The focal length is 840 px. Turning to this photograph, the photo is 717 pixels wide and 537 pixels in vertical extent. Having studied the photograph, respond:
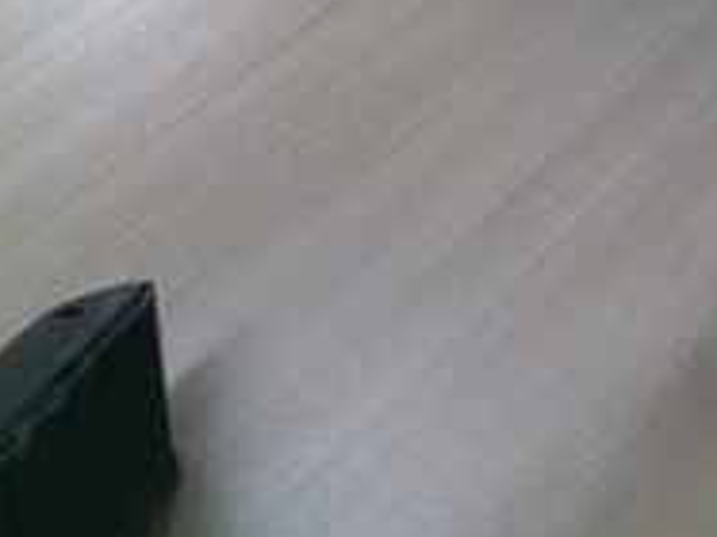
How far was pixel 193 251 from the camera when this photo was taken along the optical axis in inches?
5.17

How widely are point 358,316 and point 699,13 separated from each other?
0.088m

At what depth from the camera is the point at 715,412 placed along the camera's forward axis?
114 millimetres

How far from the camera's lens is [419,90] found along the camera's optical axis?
14.5 cm

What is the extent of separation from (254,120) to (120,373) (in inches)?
2.63

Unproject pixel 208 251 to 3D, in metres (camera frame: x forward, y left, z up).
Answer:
(0.131, 0.023, 0.003)

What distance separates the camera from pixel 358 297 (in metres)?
0.126

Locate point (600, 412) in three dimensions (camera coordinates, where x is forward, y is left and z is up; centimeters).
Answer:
(11.6, -3.4, -2.0)

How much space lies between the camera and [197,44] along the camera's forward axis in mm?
152

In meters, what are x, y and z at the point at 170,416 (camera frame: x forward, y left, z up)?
(0.109, 0.024, -0.019)

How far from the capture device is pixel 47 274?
12.8 centimetres

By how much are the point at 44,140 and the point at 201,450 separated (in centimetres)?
6.7

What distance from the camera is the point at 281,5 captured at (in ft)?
0.514

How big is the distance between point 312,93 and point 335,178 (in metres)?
0.018

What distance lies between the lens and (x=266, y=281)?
128mm

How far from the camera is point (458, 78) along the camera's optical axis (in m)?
0.146

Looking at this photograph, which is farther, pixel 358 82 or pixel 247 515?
pixel 358 82

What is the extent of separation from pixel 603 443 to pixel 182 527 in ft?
0.187

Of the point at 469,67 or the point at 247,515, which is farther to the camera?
the point at 469,67

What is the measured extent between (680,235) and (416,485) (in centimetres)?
5.8
